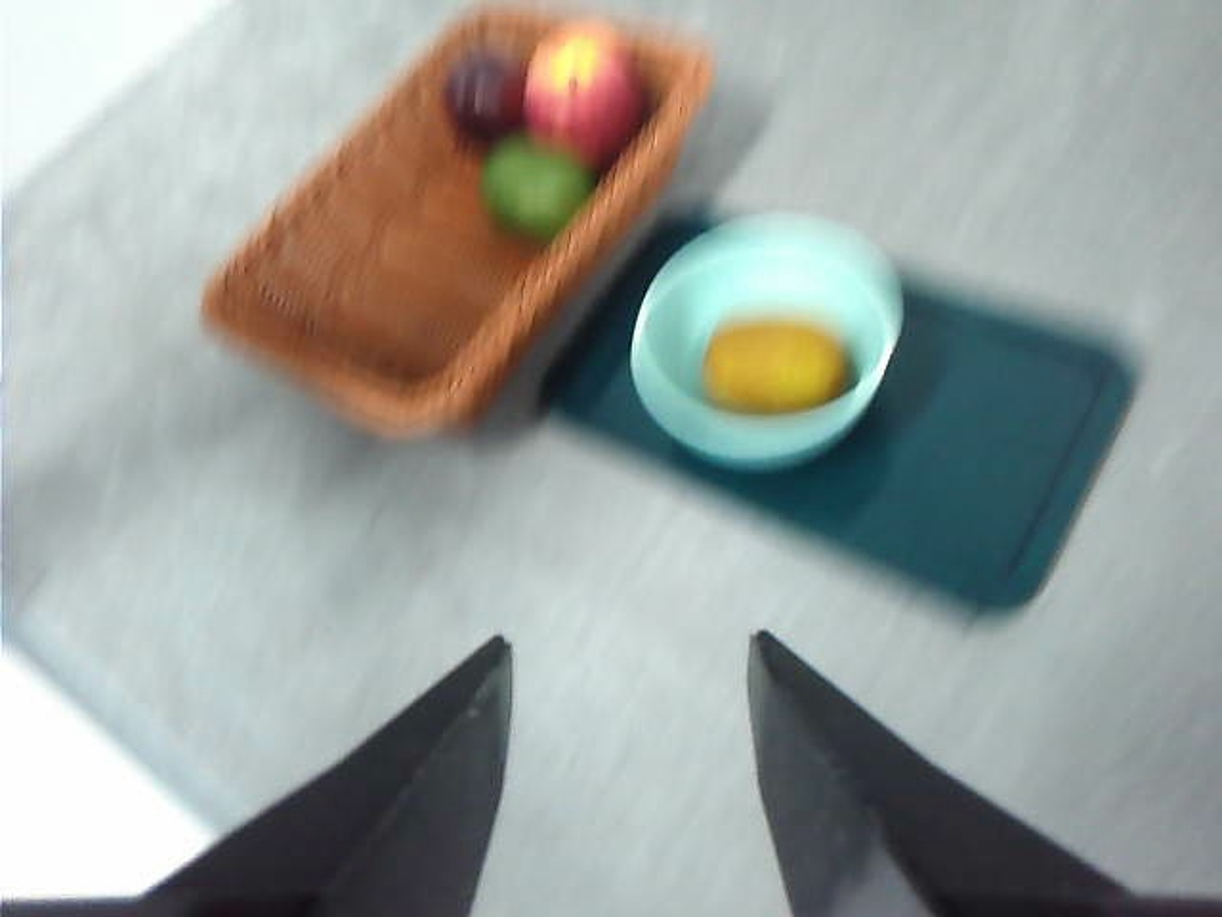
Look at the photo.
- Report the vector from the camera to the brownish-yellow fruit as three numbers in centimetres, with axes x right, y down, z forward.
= [6.6, -4.3, 40.4]
